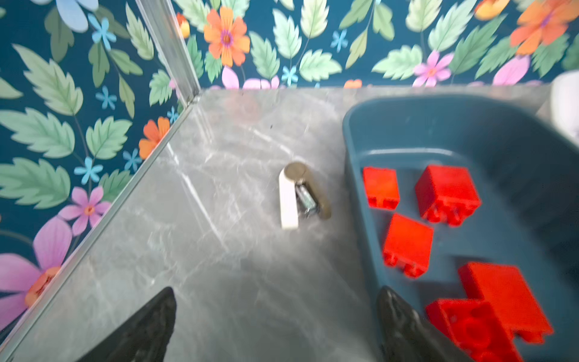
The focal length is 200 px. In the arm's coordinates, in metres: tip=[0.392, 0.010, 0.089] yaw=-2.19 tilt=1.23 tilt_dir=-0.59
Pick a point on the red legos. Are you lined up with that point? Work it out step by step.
Red legos: pixel (407, 241)
Going straight down, the gripper lands at: (290, 329)
Offset right in the image ≈ 0.100 m
Offset up in the image ≈ 0.053 m
Image right, in the arm's axes = (cos(yaw), sin(yaw)) = (cos(-2.19), sin(-2.19)) = (-0.580, -0.814)
Image up, in the arm's axes = (-sin(yaw), cos(yaw)) = (0.814, -0.580)
Move = offset right × image right + offset up × image up = 0.100 × (-0.580, -0.814) + 0.053 × (0.814, -0.580) = (-0.015, -0.112) m
Target = tip + move = (0.392, 0.010) + (-0.015, -0.112) = (0.377, -0.102) m
Length of the move = √((-0.015)² + (-0.112)²) = 0.113 m
Lined up (within 0.02 m)? 0.113 ≥ 0.02, so no
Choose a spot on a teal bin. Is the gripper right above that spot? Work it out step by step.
Teal bin: pixel (439, 125)
Going straight down, the gripper lands at: (290, 329)
Offset right in the image ≈ 0.176 m
Offset up in the image ≈ 0.171 m
Image right, in the arm's axes = (cos(yaw), sin(yaw)) = (cos(-2.19), sin(-2.19)) = (-0.580, -0.814)
Image up, in the arm's axes = (-sin(yaw), cos(yaw)) = (0.814, -0.580)
Move = offset right × image right + offset up × image up = 0.176 × (-0.580, -0.814) + 0.171 × (0.814, -0.580) = (0.037, -0.242) m
Target = tip + move = (0.392, 0.010) + (0.037, -0.242) = (0.429, -0.232) m
Length of the move = √(0.037² + (-0.242)²) = 0.245 m
Lined up (within 0.02 m)? 0.245 ≥ 0.02, so no
